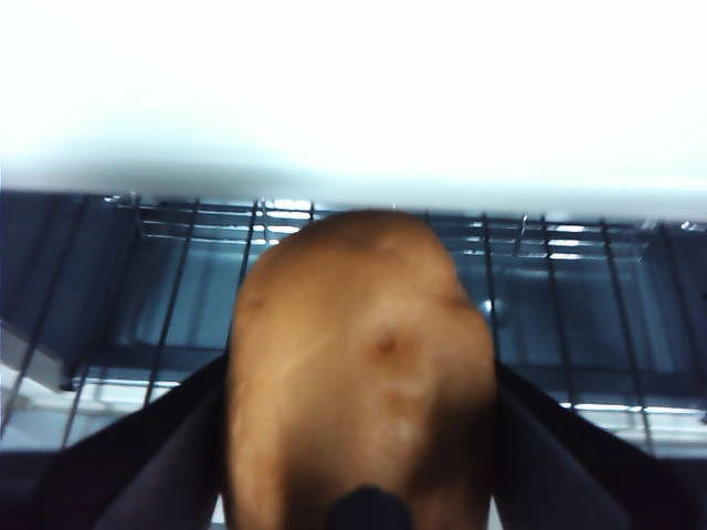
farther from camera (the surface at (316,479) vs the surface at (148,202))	The surface at (148,202)
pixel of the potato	(359,366)
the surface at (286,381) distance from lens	8 centimeters
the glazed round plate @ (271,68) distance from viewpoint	Not in view
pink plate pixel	Not in this picture
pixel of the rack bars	(560,324)
